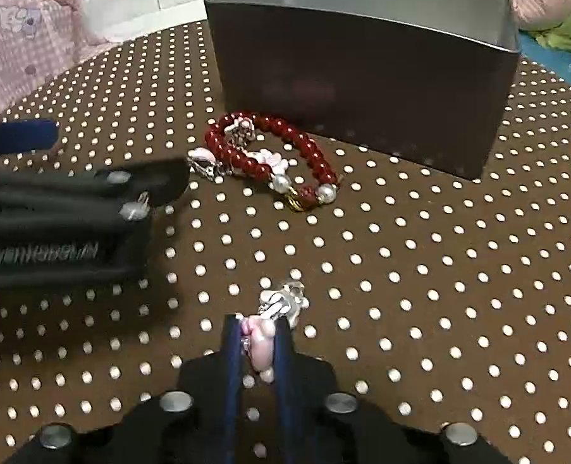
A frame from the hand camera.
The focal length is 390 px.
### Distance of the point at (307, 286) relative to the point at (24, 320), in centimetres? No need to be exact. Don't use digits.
Twelve centimetres

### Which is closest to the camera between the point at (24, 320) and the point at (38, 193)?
The point at (38, 193)

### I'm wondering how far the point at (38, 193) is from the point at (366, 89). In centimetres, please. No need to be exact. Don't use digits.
Fourteen centimetres

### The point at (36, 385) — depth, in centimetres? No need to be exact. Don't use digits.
Twelve centimetres

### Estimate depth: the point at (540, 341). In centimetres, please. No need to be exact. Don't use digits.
Twelve centimetres

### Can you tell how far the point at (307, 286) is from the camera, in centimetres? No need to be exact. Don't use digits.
Fourteen centimetres

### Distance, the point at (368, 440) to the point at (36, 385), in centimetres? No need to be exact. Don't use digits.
Twelve centimetres

